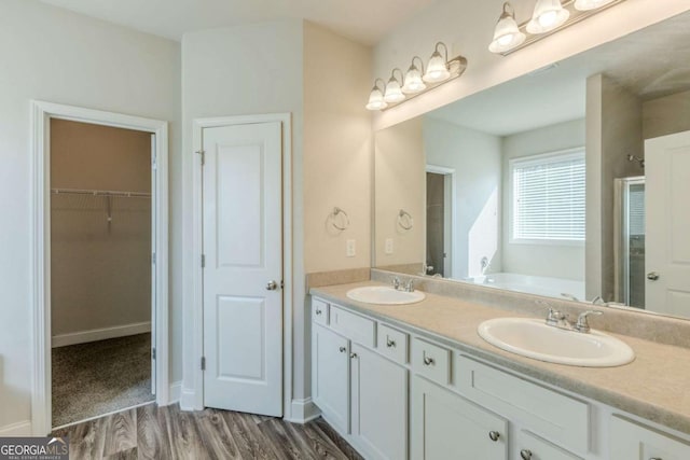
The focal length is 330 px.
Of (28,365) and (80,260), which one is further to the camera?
(80,260)

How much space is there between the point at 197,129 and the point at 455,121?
1773mm

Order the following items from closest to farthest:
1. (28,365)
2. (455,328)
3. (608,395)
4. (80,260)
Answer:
(608,395), (455,328), (28,365), (80,260)

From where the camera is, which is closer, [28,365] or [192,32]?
[28,365]

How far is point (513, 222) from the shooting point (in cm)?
182

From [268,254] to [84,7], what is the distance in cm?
198

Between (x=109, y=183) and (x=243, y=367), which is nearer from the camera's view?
(x=243, y=367)

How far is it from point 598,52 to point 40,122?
3.04m

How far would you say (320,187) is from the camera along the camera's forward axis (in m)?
2.36

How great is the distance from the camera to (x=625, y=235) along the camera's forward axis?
4.51 feet

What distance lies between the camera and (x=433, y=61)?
1955 mm

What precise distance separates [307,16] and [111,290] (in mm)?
3611

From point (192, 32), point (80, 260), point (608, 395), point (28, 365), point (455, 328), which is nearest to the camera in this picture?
point (608, 395)

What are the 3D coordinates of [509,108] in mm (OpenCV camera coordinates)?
(889, -659, 1790)

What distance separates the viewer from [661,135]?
1.28 metres

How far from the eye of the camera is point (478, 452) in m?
1.23

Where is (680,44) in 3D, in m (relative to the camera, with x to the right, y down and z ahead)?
(1.25, -0.69, 1.23)

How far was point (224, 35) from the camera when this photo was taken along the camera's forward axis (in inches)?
92.4

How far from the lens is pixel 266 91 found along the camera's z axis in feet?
7.57

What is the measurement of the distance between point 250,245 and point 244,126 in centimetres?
83

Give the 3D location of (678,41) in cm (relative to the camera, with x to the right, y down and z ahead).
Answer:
(124, -70, 123)

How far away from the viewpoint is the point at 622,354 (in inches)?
42.3

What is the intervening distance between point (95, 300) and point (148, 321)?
2.00 feet
